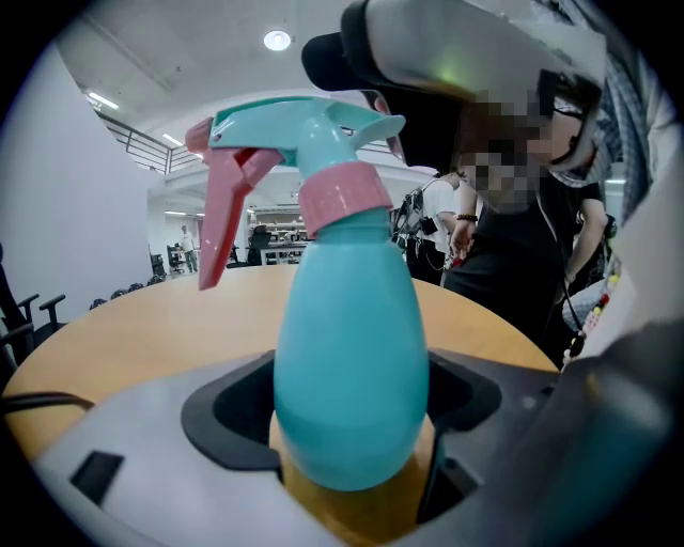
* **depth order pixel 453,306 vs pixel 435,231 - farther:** pixel 435,231
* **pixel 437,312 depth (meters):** 0.290
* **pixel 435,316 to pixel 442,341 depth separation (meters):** 0.072
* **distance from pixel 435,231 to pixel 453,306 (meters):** 0.929
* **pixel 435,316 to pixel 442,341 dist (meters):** 0.079
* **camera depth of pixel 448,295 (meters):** 0.378
